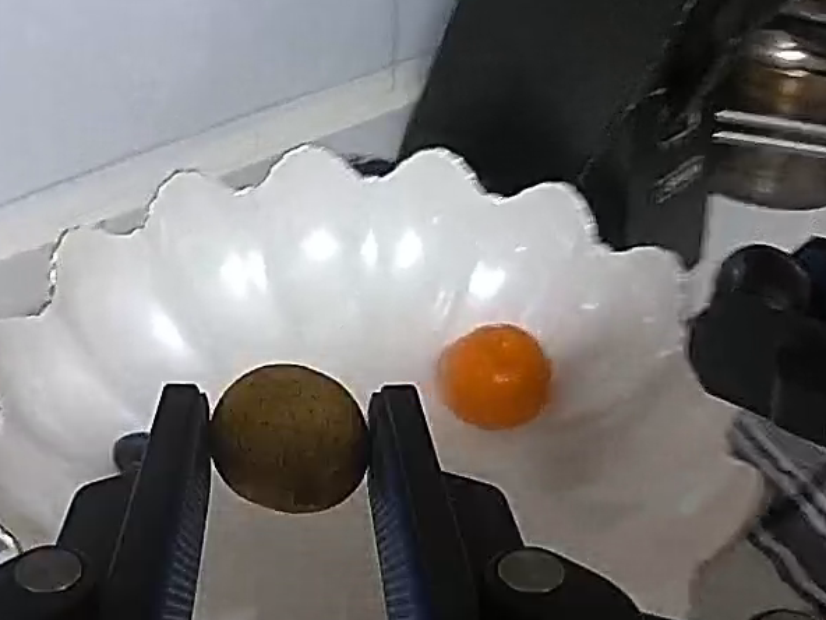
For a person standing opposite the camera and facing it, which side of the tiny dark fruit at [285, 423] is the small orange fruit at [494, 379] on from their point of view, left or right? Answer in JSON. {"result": "left"}
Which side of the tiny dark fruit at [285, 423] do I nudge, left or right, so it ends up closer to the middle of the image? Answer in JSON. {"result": "left"}
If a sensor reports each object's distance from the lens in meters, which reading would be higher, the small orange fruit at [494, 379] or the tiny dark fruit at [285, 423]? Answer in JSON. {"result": "the small orange fruit"}
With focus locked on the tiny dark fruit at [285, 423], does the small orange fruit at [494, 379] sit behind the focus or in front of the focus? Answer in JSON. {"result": "behind the focus"}
